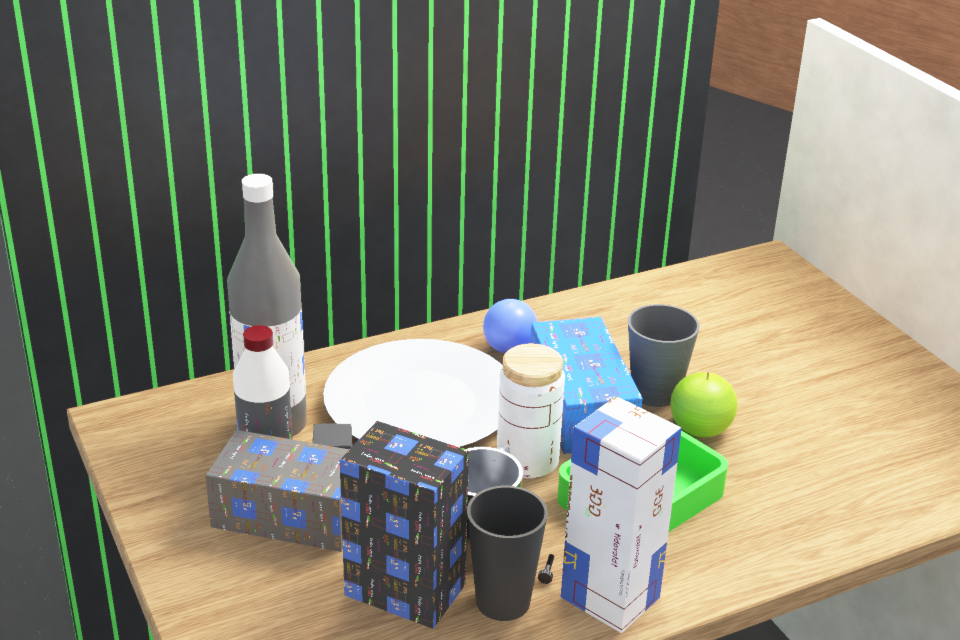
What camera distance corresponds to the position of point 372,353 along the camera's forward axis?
1.656m

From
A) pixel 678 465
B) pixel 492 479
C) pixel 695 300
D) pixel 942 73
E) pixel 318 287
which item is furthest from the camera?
pixel 942 73

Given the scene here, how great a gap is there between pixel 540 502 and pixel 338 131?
2.361ft

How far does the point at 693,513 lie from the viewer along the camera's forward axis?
4.727ft

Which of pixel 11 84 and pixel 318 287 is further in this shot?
pixel 318 287

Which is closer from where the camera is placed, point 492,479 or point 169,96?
point 492,479

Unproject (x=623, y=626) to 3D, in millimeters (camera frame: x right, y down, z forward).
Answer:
(134, 285, 1295)

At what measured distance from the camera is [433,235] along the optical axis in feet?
6.467

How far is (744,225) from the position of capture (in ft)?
10.828

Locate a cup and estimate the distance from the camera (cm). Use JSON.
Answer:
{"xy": [505, 555], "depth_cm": 125.3}

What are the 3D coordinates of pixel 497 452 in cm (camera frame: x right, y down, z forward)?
(1.7, 13.2, 138.7)

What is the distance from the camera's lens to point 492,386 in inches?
63.45

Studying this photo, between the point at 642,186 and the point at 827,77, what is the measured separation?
391mm

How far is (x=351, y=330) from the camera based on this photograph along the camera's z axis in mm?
1990

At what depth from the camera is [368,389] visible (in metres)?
1.612

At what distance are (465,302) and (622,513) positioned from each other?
86.4 centimetres

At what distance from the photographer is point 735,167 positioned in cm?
356.5

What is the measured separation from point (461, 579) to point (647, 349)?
37.4 cm
